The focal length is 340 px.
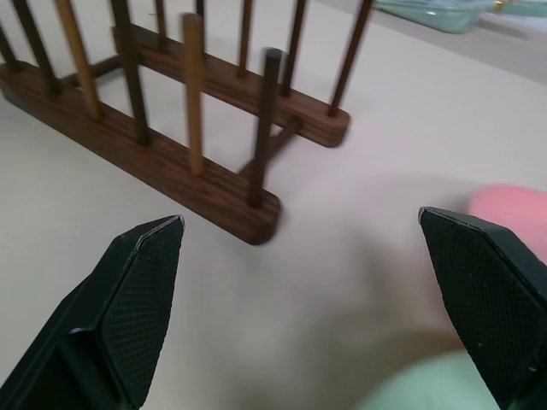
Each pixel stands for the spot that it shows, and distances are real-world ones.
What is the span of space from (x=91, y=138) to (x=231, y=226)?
0.103 meters

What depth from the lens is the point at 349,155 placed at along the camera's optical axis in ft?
0.765

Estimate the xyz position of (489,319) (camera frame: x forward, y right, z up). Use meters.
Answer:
(0.071, 0.047, -0.024)

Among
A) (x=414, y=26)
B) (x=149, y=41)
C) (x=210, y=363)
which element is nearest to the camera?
(x=210, y=363)

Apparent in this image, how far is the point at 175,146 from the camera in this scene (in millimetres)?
195

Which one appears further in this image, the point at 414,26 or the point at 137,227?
the point at 414,26

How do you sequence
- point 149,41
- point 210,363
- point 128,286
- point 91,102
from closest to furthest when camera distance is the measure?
1. point 128,286
2. point 210,363
3. point 91,102
4. point 149,41

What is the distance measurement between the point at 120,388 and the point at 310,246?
0.409ft

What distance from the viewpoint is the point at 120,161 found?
0.647 feet

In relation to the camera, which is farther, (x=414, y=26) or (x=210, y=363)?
(x=414, y=26)

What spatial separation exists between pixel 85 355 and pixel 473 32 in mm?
531

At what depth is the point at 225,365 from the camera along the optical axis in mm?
132

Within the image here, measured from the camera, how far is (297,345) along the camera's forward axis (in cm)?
14.2

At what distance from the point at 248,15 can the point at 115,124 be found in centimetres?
11.3

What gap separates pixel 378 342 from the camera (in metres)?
0.145

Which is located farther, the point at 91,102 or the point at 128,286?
the point at 91,102

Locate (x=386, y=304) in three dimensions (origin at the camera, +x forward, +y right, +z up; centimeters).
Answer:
(15.8, 5.5, -4.7)

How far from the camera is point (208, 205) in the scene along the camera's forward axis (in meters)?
0.171

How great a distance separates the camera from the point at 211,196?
0.563ft

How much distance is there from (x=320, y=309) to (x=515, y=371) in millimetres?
95

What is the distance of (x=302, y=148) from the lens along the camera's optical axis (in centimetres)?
23.4

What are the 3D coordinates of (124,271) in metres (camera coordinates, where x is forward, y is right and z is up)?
(0.066, -0.029, -0.013)

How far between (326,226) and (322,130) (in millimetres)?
79
